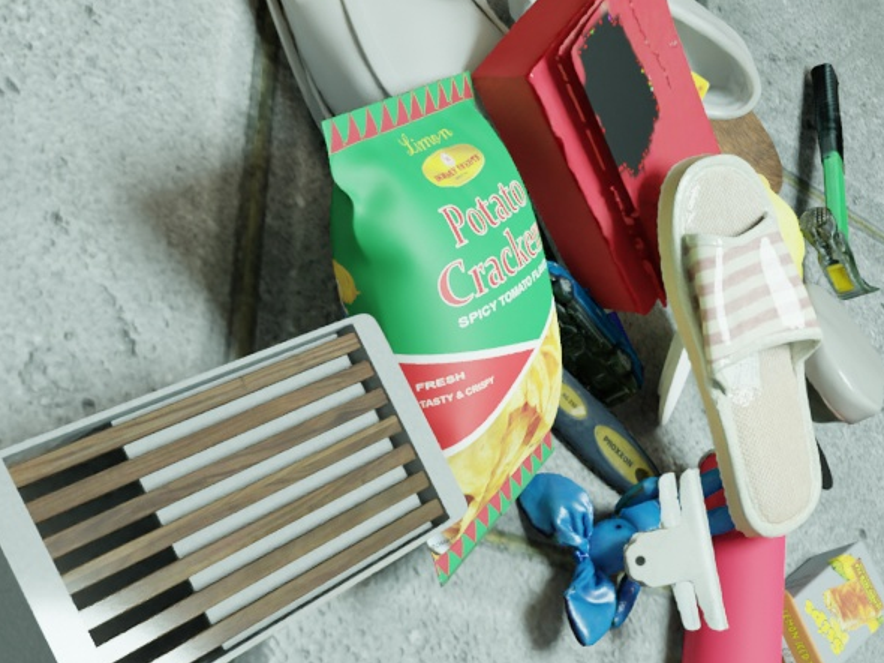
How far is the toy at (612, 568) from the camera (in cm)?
90.3
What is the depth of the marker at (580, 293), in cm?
100.0
